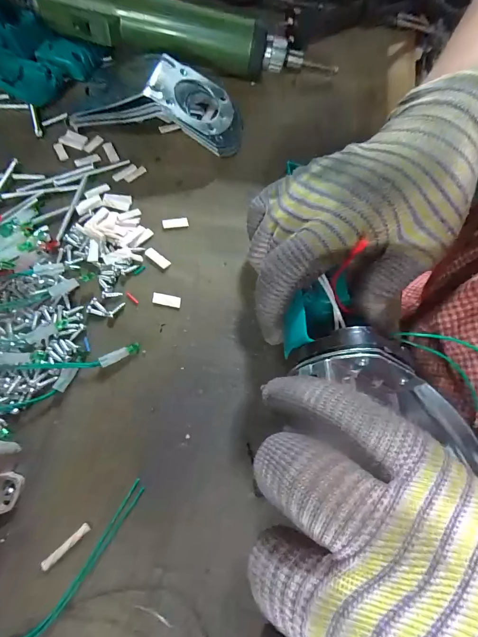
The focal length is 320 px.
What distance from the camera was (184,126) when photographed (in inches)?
9.72

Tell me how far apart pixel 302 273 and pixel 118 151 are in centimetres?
21.3

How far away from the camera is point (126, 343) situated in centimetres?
21.3

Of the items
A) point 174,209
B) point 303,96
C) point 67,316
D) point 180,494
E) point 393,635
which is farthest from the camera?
point 303,96

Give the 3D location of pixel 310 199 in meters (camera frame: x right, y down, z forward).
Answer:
(0.037, -0.062, 0.165)

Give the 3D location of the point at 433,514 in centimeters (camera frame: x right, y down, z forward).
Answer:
(4.9, 4.9, 8.0)

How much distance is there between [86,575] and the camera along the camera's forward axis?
170 millimetres

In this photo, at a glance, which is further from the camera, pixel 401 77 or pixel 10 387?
pixel 401 77

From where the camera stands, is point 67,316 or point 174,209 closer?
point 67,316

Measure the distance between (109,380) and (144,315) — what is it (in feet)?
0.16

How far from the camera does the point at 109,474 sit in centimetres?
18.7

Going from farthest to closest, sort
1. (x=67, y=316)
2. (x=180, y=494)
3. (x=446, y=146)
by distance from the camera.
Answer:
(x=67, y=316) > (x=180, y=494) > (x=446, y=146)

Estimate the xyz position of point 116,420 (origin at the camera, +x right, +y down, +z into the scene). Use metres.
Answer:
(-0.076, 0.063, 0.198)

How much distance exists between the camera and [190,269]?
233mm

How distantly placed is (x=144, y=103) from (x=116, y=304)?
151mm

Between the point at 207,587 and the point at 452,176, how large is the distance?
242 mm

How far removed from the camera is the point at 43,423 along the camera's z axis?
7.68 inches

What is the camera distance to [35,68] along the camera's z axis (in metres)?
0.27

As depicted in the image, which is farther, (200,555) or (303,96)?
(303,96)

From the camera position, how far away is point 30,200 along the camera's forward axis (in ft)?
0.80

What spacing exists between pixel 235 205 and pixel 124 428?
0.589 ft

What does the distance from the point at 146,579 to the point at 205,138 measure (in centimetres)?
29.4

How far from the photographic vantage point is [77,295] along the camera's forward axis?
8.87 inches
